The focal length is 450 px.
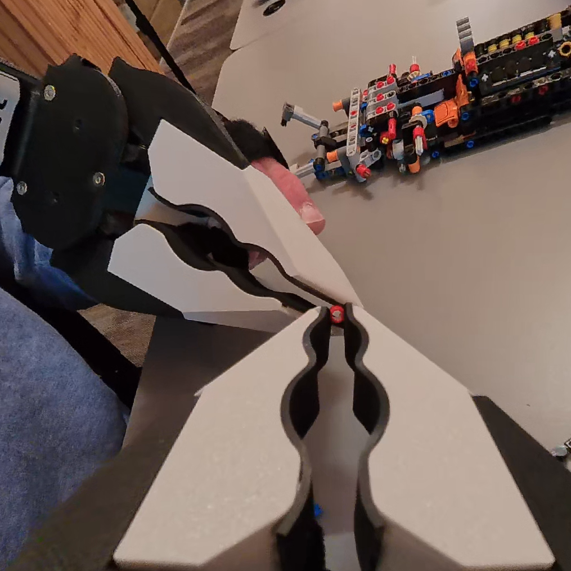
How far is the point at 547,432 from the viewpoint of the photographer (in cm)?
18.5

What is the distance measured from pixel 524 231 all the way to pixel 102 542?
0.266 metres

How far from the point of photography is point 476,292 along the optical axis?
250mm

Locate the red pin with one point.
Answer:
[336, 313]

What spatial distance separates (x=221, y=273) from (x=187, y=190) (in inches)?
1.32

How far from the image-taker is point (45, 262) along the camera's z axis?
369 millimetres

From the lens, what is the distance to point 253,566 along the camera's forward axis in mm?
63

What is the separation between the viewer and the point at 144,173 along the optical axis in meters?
0.202

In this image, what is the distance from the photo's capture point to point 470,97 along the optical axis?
32.2cm

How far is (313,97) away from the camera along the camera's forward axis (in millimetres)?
482

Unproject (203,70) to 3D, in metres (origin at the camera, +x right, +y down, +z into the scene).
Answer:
(-0.459, -1.257, 3.043)

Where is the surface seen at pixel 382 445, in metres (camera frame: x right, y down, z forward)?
(0.018, 0.029, 0.078)

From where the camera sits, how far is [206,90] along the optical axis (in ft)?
9.263
